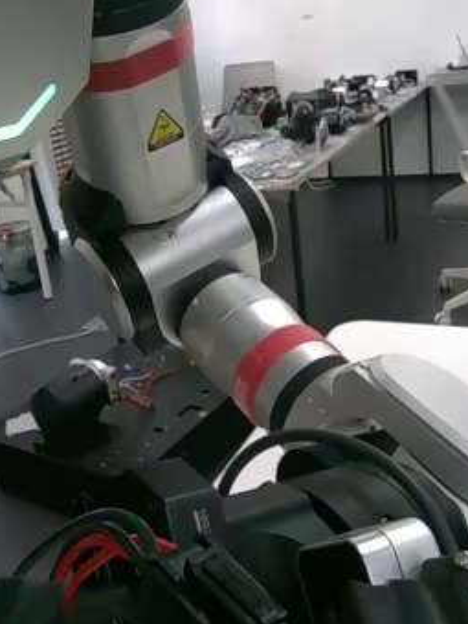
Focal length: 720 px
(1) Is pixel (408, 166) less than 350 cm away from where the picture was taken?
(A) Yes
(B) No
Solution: (B)
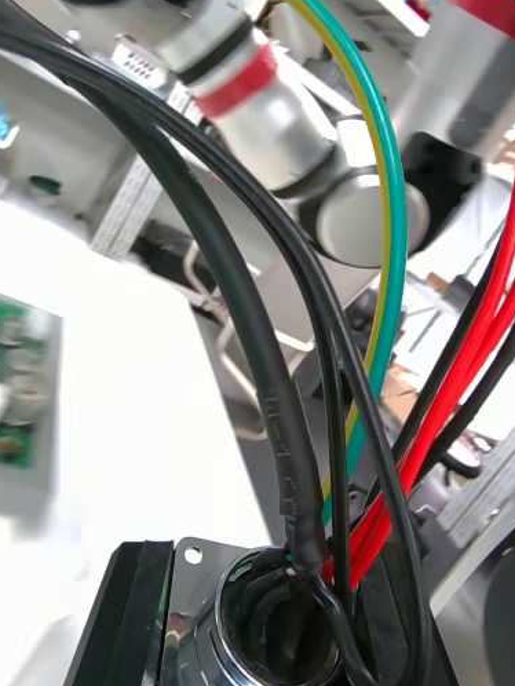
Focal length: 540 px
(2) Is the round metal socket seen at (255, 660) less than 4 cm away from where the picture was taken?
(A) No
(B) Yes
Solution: (A)
